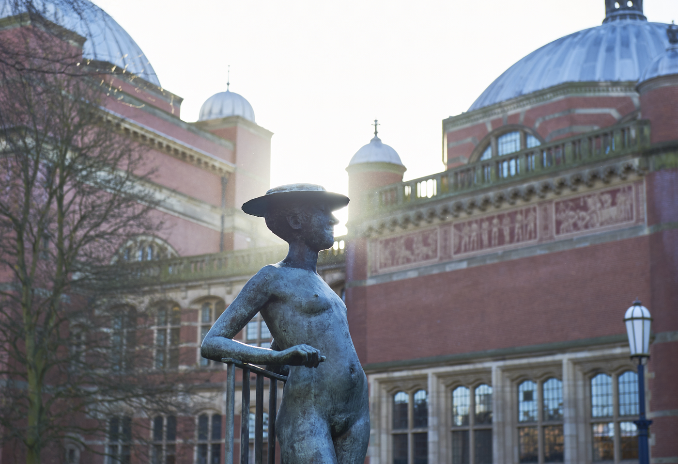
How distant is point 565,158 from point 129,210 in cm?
1428

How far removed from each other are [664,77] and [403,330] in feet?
28.0

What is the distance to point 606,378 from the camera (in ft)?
69.3

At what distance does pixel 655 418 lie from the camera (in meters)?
19.9

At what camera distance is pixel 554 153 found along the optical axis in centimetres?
2259

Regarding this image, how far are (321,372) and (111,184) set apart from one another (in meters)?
23.0

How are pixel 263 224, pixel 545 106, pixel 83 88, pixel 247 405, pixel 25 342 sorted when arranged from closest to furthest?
pixel 247 405
pixel 25 342
pixel 83 88
pixel 545 106
pixel 263 224

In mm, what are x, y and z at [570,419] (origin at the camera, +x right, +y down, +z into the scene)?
(4911, 3981, 21297)

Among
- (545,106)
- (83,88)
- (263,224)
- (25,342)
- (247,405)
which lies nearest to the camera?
(247,405)

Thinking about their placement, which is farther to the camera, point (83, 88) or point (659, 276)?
point (83, 88)

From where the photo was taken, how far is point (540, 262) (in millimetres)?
22297

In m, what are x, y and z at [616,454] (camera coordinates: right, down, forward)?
(5.67, 4.54, 20.52)

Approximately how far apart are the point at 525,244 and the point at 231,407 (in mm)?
19027

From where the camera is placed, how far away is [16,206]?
2286 centimetres

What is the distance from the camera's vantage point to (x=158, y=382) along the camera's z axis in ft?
87.5

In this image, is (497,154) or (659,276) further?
(497,154)

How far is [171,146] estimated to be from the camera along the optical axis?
117 feet

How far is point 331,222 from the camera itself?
4.99m

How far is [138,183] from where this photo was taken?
3073 centimetres

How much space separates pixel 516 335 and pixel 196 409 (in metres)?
8.53

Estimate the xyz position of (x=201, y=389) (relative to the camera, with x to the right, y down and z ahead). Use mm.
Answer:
(-4003, 4575, 29234)

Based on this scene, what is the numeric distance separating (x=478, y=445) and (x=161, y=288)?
8.63 meters

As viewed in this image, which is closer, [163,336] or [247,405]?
[247,405]
